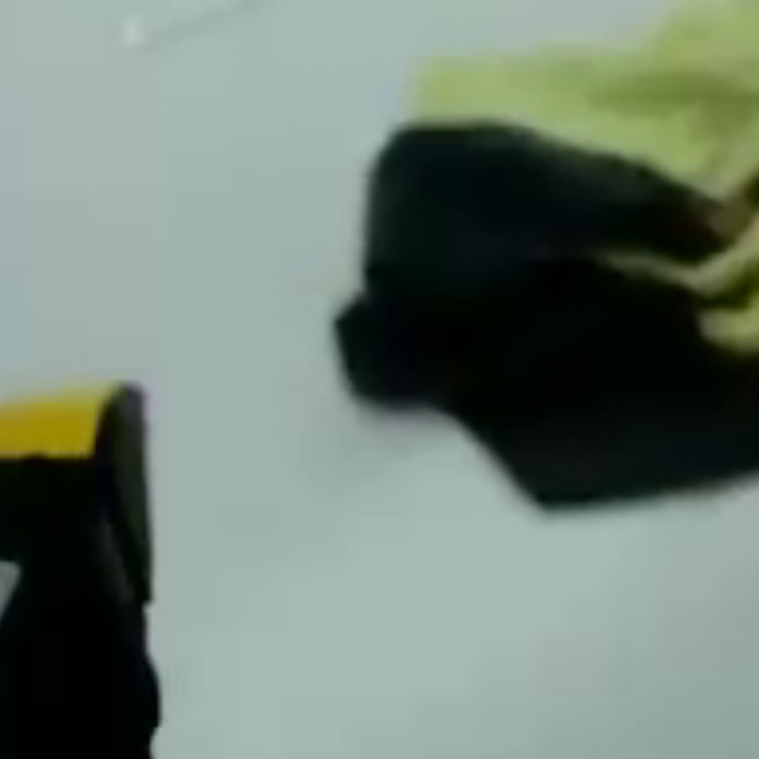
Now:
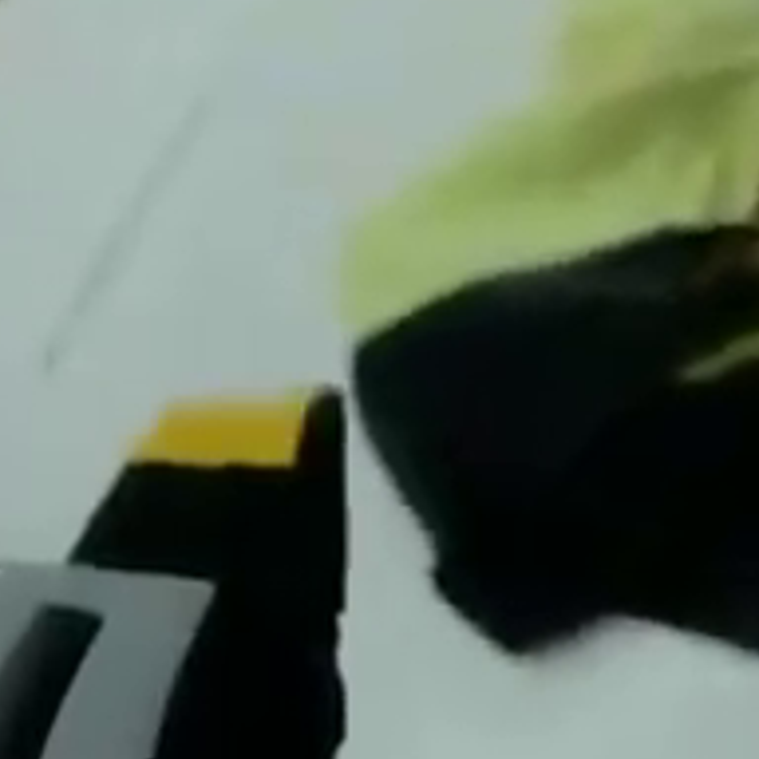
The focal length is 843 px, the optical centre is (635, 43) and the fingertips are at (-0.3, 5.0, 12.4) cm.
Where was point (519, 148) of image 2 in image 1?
[590, 68]
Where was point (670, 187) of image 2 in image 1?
[678, 146]
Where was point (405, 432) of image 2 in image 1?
[394, 195]
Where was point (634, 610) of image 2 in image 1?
[461, 416]
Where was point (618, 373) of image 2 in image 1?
[562, 235]
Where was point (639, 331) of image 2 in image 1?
[595, 216]
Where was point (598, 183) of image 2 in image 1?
[631, 116]
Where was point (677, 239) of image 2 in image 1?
[663, 179]
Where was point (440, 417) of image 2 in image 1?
[424, 198]
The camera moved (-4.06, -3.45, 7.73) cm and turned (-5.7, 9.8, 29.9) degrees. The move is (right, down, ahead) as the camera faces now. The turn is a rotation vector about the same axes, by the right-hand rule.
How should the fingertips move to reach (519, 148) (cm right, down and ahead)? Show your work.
In image 1: (590, 68)
Lens distortion: small
Corrected for the turn = (590, 68) rotated by (5.7, -9.8, -29.9) degrees = (446, 44)
Disparity in y = 44 - 148 = -104 px
Pixels from centre = 44 - 43 = 1 px
Depth = (focal length * move down - pixels from centre * move ahead) / disparity = (843 * (-3.45) - 1 * 7.73) / (-104) = (-2908.35 - 7.73) / (-104) = -2916.08 / (-104) = 28.0 cm
Right of the camera = (x - centre x) * depth / focal length = (519 - 635) * 28.0 / 843 = -3.9 cm
Down from the camera = (y - centre y) * depth / focal length = (148 - 43) * 28.0 / 843 = 3.5 cm
Offset = (right, down, depth) - fingertips = (-3.9, 3.5, 28.0) - (-0.3, 5.0, 12.4) = (-3.6, -1.5, 15.6) cm
Between the fingers? no
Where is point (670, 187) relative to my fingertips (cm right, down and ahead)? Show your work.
In image 1: (678, 146)
Lens distortion: small
Corrected for the turn = (678, 146) rotated by (5.7, -9.8, -29.9) degrees = (564, 67)
Disparity in y = 67 - 187 = -120 px
Pixels from centre = 67 - 43 = 24 px
Depth = (focal length * move down - pixels from centre * move ahead) / disparity = (843 * (-3.45) - 24 * 7.73) / (-120) = (-2908.35 - 185.52) / (-120) = -3093.87 / (-120) = 25.8 cm
Right of the camera = (x - centre x) * depth / focal length = (670 - 635) * 25.8 / 843 = 1.1 cm
Down from the camera = (y - centre y) * depth / focal length = (187 - 43) * 25.8 / 843 = 4.4 cm
Offset = (right, down, depth) - fingertips = (1.1, 4.4, 25.8) - (-0.3, 5.0, 12.4) = (1.4, -0.6, 13.4) cm
Between the fingers? no
